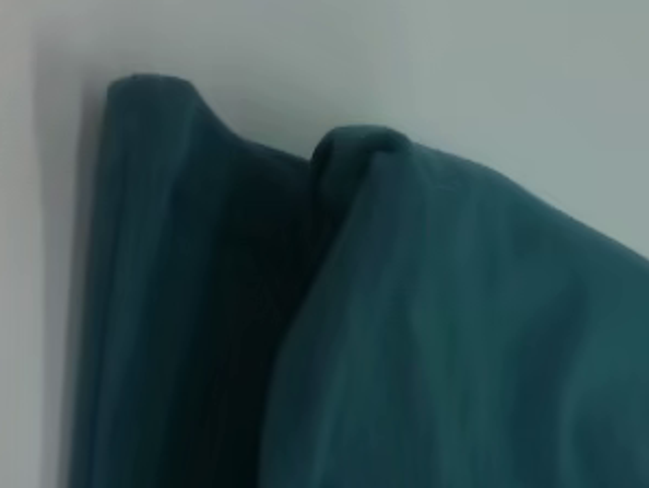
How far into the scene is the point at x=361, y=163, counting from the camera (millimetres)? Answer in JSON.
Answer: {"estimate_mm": 294}
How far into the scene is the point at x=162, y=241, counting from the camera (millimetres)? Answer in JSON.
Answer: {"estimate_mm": 259}
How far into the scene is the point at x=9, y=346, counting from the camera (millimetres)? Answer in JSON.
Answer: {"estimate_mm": 236}
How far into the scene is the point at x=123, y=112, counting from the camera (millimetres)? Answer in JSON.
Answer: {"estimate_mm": 265}
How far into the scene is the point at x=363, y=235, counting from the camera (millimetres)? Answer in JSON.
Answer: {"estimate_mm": 283}
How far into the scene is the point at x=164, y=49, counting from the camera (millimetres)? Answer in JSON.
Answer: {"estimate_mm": 283}
